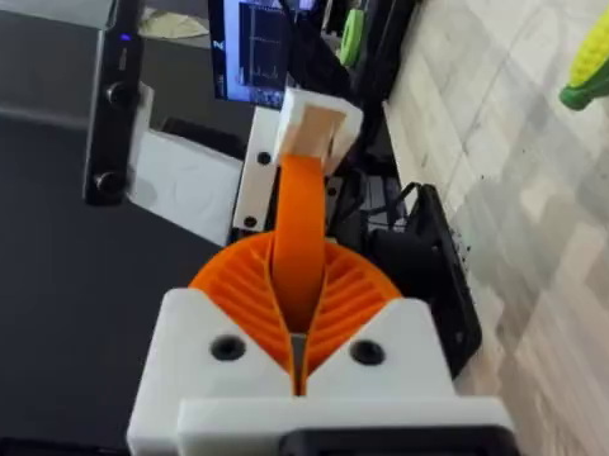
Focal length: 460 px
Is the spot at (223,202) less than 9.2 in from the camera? No.
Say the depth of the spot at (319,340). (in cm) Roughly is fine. 15
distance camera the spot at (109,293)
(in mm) 2208
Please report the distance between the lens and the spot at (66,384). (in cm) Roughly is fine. 183
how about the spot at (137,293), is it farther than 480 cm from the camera No.
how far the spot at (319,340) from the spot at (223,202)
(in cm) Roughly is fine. 17
